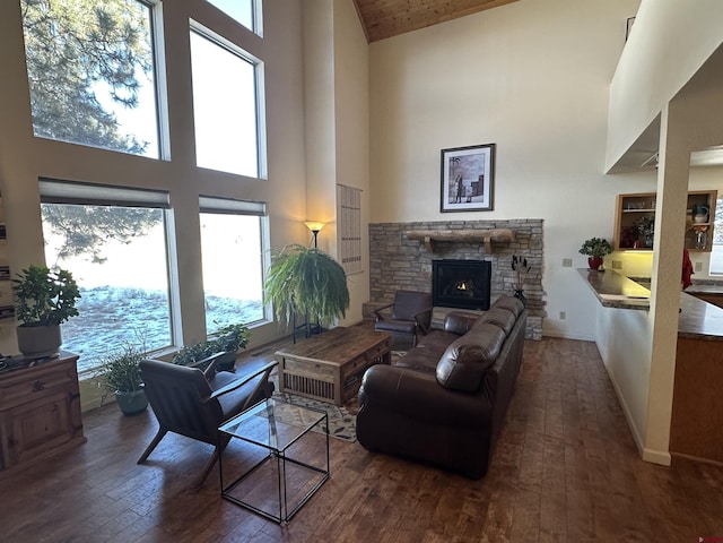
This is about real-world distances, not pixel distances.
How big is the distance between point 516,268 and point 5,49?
5879 mm

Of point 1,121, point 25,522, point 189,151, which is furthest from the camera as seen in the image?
point 189,151

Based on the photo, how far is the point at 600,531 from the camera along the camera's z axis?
1822 mm

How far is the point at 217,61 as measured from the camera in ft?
14.4

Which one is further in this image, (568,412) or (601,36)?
(601,36)

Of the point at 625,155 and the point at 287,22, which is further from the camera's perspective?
the point at 287,22

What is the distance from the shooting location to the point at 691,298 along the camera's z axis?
126 inches

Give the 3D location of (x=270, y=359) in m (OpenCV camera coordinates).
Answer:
(-1.13, 1.09, 4.43)

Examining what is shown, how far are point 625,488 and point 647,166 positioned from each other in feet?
12.9

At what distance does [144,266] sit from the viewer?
3.69 m

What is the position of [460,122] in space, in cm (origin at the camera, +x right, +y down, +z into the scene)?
(158, -238, 570)

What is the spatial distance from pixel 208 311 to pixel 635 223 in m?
5.61

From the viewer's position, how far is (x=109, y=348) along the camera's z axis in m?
3.41

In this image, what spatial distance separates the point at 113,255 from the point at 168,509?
8.06 ft

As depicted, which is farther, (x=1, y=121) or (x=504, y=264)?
(x=504, y=264)

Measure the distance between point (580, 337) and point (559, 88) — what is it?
3.54 meters

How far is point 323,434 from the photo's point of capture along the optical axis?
2770 mm

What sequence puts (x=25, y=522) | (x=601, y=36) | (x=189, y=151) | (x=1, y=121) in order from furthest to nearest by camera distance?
(x=601, y=36), (x=189, y=151), (x=1, y=121), (x=25, y=522)

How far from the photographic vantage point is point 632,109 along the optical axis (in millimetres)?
3232

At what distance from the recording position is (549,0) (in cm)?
497

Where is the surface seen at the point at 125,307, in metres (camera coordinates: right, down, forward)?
(-2.36, 0.36, 3.56)

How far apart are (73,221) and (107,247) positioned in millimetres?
358

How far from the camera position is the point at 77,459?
97.3 inches
